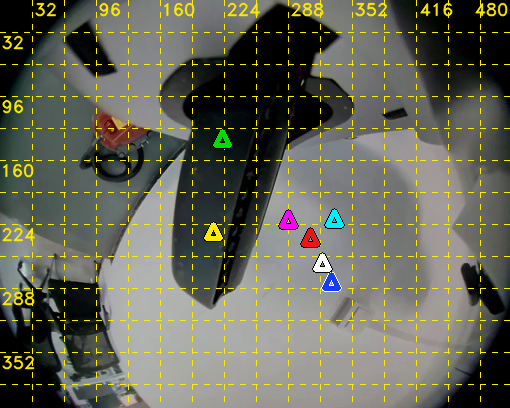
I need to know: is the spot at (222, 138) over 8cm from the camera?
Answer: No.
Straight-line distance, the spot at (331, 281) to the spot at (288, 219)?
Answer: Roughly 23.9cm.
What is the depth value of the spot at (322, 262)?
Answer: Roughly 31.9cm.
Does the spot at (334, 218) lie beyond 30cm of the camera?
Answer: Yes.
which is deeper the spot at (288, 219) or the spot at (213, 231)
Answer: The spot at (288, 219).
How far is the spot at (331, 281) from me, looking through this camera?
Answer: Roughly 28.8cm.
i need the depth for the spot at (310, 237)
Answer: Roughly 36.1cm.
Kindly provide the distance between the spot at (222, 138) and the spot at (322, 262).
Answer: Roughly 40.4cm.
